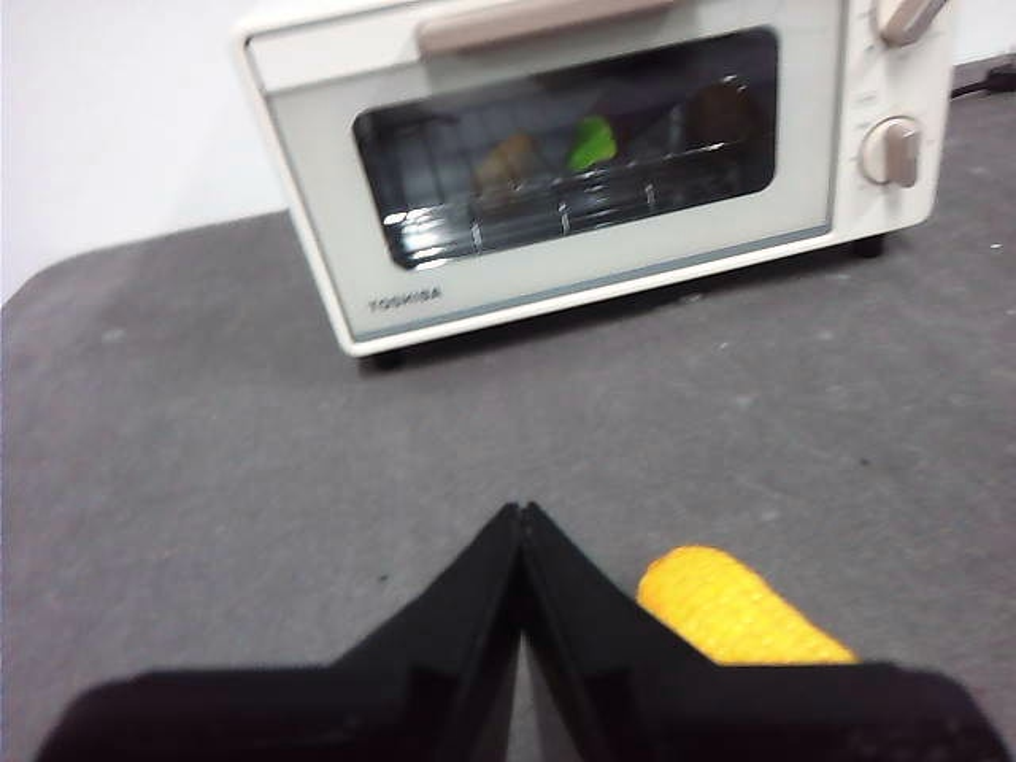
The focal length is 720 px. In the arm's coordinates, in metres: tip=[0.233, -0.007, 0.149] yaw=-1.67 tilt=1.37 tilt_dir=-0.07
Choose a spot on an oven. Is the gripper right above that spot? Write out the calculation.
Oven: pixel (597, 235)
Where the gripper would land: below the picture
Error right in the picture ≈ 0.035 m
Error up in the picture ≈ 0.307 m
Picture right, in the arm's axes = (cos(yaw), sin(yaw)) = (cos(-1.67), sin(-1.67)) = (-0.099, -0.995)
Picture up, in the arm's axes = (-sin(yaw), cos(yaw)) = (0.995, -0.099)
Move = error right · picture right + error up · picture up = 0.035 · (-0.099, -0.995) + 0.307 · (0.995, -0.099) = (0.302, -0.065) m
New position = tip + move = (0.233, -0.007) + (0.302, -0.065) = (0.535, -0.072) m
Length of the move = √(0.302² + (-0.065)²) = 0.309 m
Lined up (within 0.02 m)? 0.309 ≥ 0.02, so no
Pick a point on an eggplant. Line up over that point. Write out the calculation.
Eggplant: pixel (591, 145)
Where the gripper would land: below the picture
Error right in the picture ≈ 0.038 m
Error up in the picture ≈ 0.316 m
Picture right, in the arm's axes = (cos(yaw), sin(yaw)) = (cos(-1.67), sin(-1.67)) = (-0.099, -0.995)
Picture up, in the arm's axes = (-sin(yaw), cos(yaw)) = (0.995, -0.099)
Move = error right · picture right + error up · picture up = 0.038 · (-0.099, -0.995) + 0.316 · (0.995, -0.099) = (0.311, -0.069) m
New position = tip + move = (0.233, -0.007) + (0.311, -0.069) = (0.544, -0.076) m
Length of the move = √(0.311² + (-0.069)²) = 0.319 m
Already lined up (within 0.02 m)? 0.319 ≥ 0.02, so no
